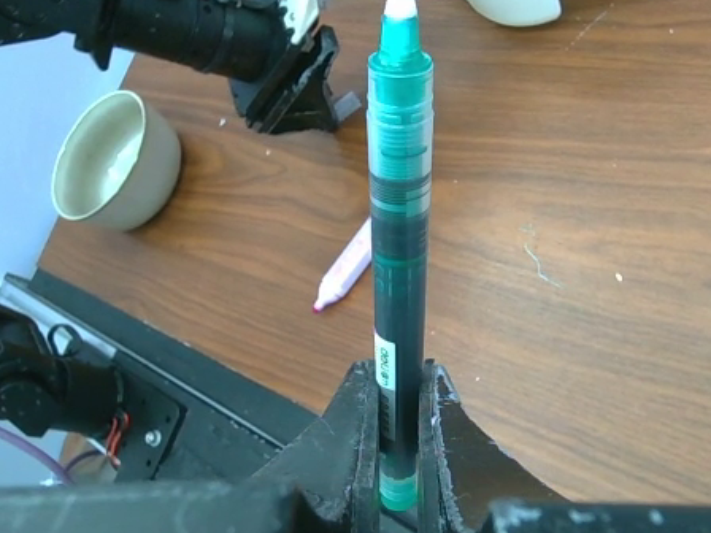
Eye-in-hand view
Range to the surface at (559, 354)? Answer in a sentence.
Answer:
The range from the camera to the surface at (559, 354) is 38.0 cm.
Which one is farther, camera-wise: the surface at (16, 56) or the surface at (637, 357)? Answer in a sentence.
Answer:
Of the two, the surface at (16, 56) and the surface at (637, 357), the farther is the surface at (16, 56).
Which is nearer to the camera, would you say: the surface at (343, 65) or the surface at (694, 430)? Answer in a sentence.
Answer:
In the depth comparison of the surface at (343, 65) and the surface at (694, 430), the closer one is the surface at (694, 430).
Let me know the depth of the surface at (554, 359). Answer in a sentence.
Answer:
The surface at (554, 359) is at a depth of 38.1 cm.
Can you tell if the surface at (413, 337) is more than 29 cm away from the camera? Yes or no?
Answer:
No
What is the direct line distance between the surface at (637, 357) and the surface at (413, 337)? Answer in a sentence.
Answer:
Taking depth into account, the surface at (637, 357) and the surface at (413, 337) are 28.4 cm apart.
